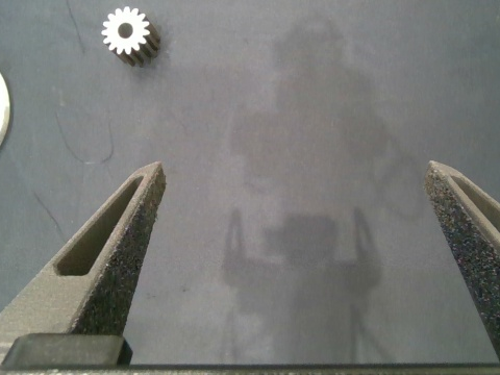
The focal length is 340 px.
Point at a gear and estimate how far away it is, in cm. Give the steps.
Pixel: (131, 41)
Edge pixels: (113, 51), (148, 21)
Span in the image = √((148 - 113)² + (51 - 21)²) = 46 px
Actual span ≈ 4.0 cm
Distance = focal length · actual span / span in the image = 340 · 4.0 / 46 = 29.6 cm
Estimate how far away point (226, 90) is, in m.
0.300
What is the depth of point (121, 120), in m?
0.306
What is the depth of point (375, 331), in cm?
27.6
